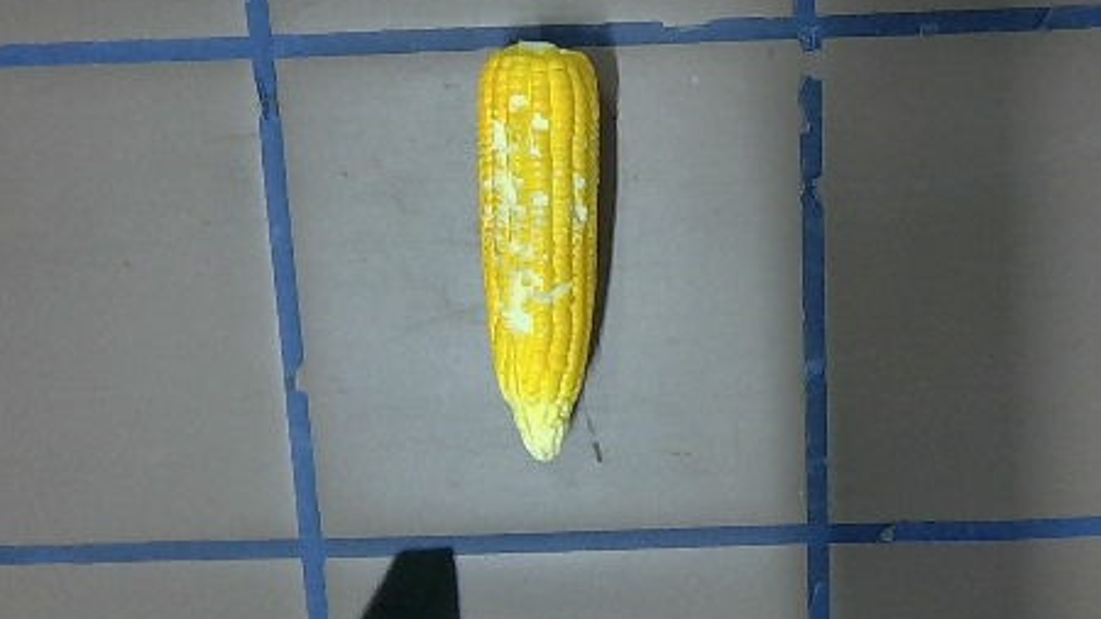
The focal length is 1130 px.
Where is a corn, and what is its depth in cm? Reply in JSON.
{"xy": [539, 86], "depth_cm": 45.1}
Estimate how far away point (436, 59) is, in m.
0.496
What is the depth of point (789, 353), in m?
0.519
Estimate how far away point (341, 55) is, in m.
0.495
